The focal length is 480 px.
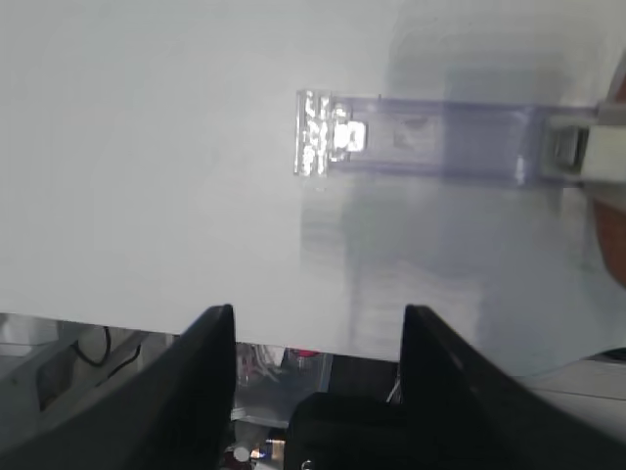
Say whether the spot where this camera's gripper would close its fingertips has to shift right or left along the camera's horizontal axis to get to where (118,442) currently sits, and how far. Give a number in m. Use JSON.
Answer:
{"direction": "left", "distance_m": 0.027}

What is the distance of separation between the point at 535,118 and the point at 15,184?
0.841 feet

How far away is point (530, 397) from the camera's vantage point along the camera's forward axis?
0.077 meters

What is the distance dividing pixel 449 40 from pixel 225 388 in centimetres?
16.9

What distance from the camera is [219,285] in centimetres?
24.7

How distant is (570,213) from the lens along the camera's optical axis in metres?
0.215

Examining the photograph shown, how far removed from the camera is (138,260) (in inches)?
9.90

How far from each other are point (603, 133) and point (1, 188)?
0.278 meters

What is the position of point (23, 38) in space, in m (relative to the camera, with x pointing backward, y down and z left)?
(-0.235, -0.085, 0.141)

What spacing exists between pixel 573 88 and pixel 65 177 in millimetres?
243

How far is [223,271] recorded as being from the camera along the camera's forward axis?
0.245m

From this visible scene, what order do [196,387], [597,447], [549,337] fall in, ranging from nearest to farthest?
[597,447], [196,387], [549,337]

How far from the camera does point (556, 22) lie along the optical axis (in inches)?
7.87

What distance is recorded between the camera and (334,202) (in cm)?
22.9

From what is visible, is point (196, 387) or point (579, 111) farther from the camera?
point (579, 111)

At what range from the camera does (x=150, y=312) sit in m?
0.256

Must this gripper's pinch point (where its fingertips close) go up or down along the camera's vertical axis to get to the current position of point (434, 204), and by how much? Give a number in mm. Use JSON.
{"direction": "up", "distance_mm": 32}

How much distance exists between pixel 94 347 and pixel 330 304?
0.905 metres

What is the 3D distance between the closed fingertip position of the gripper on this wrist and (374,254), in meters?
0.114

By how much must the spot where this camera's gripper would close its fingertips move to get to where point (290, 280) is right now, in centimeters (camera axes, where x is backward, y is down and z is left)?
(-12.0, 0.6, 1.3)

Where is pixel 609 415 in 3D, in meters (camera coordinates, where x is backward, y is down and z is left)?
(-0.506, 0.213, -0.310)

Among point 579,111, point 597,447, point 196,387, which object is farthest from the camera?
point 579,111

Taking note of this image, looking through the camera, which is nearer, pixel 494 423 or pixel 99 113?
pixel 494 423

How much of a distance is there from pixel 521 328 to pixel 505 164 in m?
0.079

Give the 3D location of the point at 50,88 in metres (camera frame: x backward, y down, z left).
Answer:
(-0.239, -0.061, 0.130)

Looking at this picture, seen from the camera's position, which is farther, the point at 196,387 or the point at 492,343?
the point at 492,343

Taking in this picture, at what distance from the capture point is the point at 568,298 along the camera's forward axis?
0.732 ft
